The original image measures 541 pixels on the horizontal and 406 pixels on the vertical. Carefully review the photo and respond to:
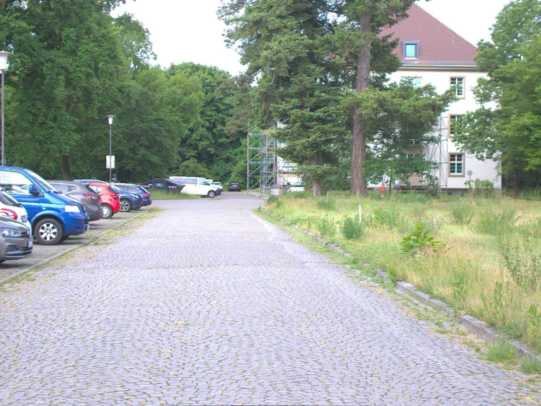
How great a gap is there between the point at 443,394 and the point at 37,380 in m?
3.05

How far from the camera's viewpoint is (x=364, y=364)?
9827 millimetres

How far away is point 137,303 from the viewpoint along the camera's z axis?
562 inches

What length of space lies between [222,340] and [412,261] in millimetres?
8743

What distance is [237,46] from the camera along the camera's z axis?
246 ft

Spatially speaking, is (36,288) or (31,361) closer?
(31,361)

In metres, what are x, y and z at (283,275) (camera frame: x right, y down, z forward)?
(0.20, 1.16, 18.61)

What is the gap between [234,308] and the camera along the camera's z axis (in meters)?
13.4

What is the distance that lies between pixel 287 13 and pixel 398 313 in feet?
187

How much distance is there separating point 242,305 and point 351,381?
505 cm

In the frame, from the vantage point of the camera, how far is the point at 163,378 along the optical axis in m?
8.91

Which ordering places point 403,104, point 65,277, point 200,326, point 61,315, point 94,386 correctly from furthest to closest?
point 403,104 > point 65,277 > point 61,315 > point 200,326 > point 94,386

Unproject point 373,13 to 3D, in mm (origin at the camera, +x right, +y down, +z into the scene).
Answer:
(5771, -10612, 65258)

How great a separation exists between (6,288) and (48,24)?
64028 mm

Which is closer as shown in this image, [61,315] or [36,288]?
[61,315]

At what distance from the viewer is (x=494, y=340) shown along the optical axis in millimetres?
11876

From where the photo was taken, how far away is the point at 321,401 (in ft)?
26.4

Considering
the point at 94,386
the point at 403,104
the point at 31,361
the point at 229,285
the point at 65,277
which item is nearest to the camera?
the point at 94,386

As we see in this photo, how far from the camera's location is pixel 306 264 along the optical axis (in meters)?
21.6

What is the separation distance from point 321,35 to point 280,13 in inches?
115

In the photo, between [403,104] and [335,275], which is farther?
[403,104]

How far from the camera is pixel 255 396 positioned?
8.20 meters

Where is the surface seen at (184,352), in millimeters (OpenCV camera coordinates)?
(-755, 1305, 10179)
